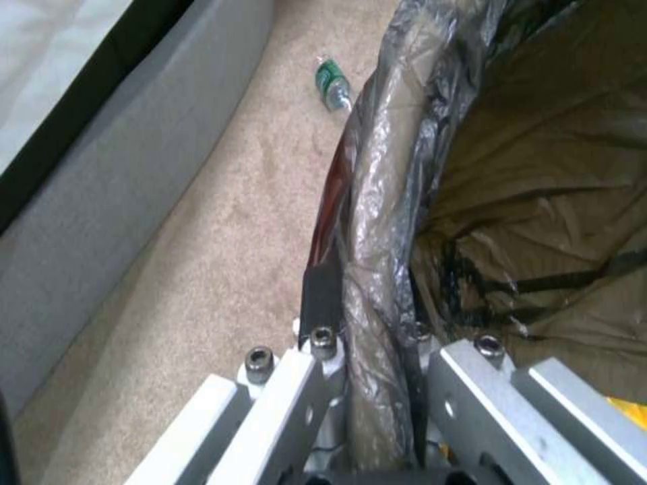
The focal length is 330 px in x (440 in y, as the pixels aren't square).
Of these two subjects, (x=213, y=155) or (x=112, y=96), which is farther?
(x=213, y=155)

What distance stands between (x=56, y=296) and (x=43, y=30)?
265 mm

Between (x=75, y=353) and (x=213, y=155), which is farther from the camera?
(x=213, y=155)

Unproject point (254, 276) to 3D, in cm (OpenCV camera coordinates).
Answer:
(-12.1, 4.2, 57.9)

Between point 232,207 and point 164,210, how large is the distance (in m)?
0.125

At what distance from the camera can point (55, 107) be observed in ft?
1.266

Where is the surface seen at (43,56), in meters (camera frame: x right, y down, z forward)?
(-0.299, -0.150, 0.349)

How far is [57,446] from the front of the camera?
456 millimetres

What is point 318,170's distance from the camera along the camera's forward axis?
0.695 meters

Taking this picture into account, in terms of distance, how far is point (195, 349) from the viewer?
52.3cm

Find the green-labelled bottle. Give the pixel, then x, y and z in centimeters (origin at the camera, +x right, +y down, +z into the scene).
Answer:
[332,83], at (2.0, -26.9, 73.4)

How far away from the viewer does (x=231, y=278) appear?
58.1 centimetres

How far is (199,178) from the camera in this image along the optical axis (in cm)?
69.0

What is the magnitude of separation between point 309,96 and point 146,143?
0.403 m

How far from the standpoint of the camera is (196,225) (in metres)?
0.635

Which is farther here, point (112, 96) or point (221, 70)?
point (221, 70)

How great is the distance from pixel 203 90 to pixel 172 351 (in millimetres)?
372

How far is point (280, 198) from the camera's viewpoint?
26.35 inches
